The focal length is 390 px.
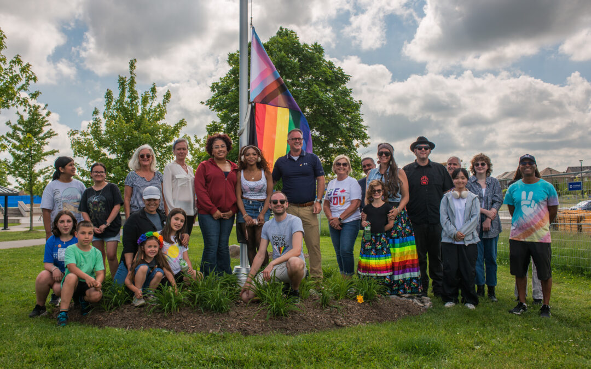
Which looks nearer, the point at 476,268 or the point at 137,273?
the point at 137,273

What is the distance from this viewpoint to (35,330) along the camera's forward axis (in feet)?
13.4

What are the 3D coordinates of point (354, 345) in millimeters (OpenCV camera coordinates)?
(549, 1493, 3611)

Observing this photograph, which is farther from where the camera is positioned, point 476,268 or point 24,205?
point 24,205

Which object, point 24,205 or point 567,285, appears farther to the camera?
point 24,205

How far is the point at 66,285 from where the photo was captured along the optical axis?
4.42 metres

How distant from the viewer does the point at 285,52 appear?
822 inches

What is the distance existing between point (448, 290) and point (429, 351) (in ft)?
5.96

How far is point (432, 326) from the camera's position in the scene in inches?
168

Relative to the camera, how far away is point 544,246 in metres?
4.75

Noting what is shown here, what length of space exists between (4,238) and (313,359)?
18094 millimetres

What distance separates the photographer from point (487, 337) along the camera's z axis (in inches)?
155

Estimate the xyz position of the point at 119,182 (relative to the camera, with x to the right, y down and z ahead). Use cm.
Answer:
(-605, -6, 1342)

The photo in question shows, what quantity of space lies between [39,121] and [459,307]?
22.3 metres

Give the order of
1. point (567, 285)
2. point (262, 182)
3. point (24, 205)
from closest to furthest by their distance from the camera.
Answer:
point (262, 182)
point (567, 285)
point (24, 205)

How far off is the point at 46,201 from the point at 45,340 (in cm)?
226

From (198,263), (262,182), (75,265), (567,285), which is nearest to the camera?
(75,265)

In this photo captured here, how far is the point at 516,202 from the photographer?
5012 millimetres

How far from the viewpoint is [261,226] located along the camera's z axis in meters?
5.50

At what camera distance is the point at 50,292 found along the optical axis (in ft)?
20.1

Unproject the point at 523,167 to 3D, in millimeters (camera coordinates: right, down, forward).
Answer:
(2902, -216, 4973)

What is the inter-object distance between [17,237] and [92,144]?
6.39 metres

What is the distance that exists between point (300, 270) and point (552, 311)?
10.8 feet
